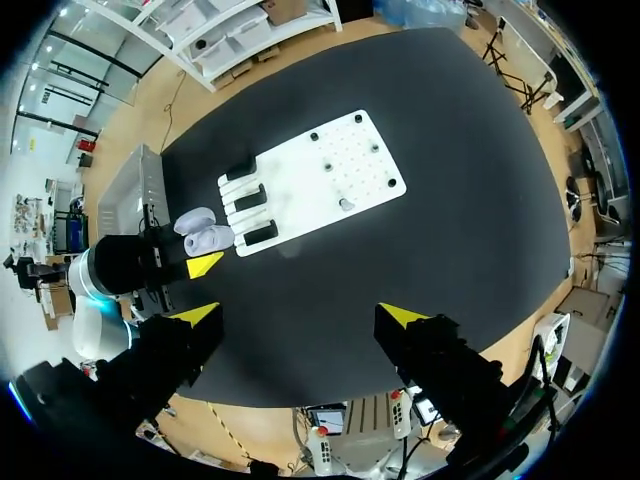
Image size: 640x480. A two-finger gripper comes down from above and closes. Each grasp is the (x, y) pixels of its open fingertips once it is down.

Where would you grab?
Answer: [[229, 184], [265, 161]]

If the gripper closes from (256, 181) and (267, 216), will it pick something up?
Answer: Yes

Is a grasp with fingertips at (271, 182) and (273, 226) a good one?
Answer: No

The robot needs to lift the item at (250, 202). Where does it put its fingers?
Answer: [[252, 190], [258, 212]]

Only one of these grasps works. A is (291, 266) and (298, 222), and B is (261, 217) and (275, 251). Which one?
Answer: B

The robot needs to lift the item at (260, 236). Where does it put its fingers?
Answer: [[263, 222], [271, 246]]

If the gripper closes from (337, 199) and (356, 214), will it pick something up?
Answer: Yes

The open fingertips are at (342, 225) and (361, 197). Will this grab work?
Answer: Yes

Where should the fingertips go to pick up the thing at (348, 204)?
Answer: [[340, 217], [353, 197]]

